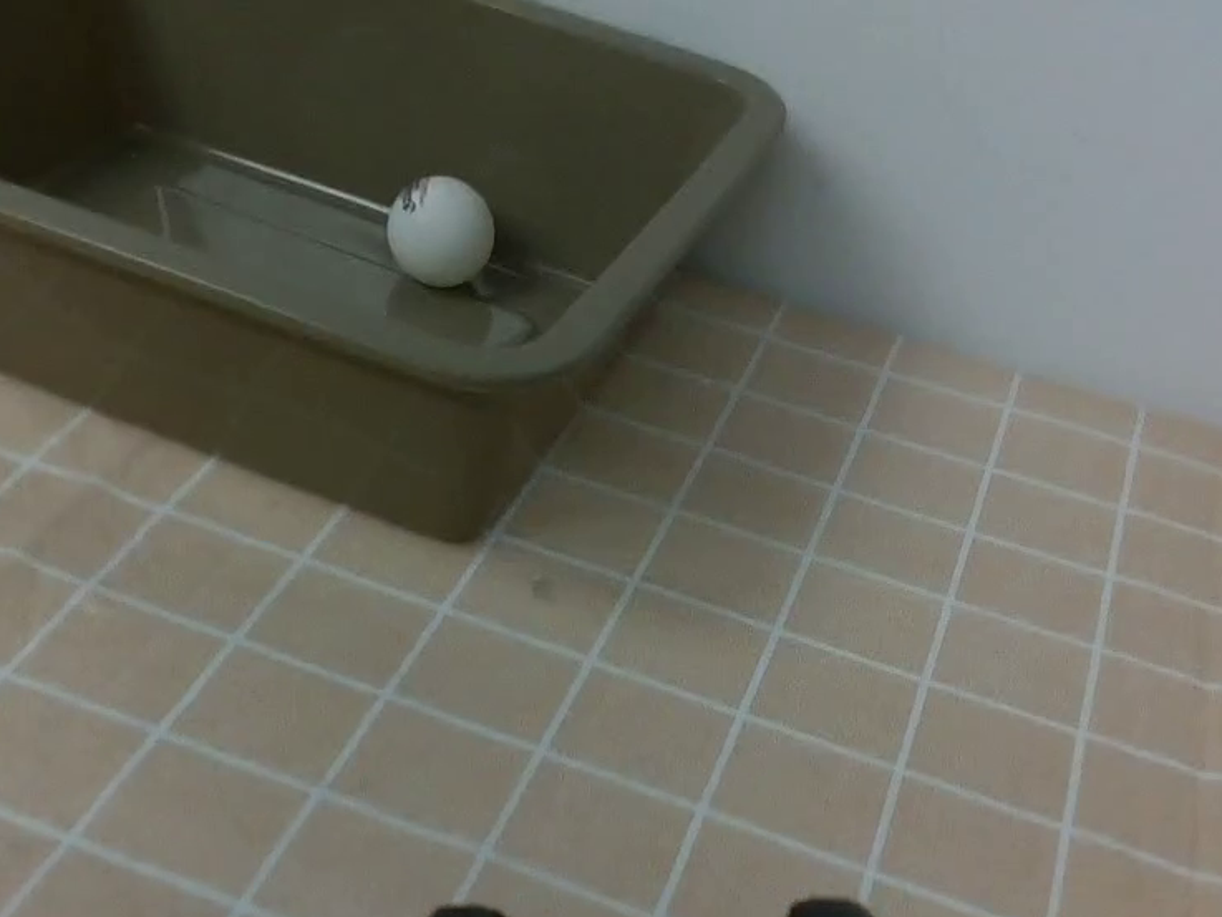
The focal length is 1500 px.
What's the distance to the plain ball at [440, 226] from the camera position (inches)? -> 21.7 in
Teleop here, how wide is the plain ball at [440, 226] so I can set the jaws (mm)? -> 39 mm
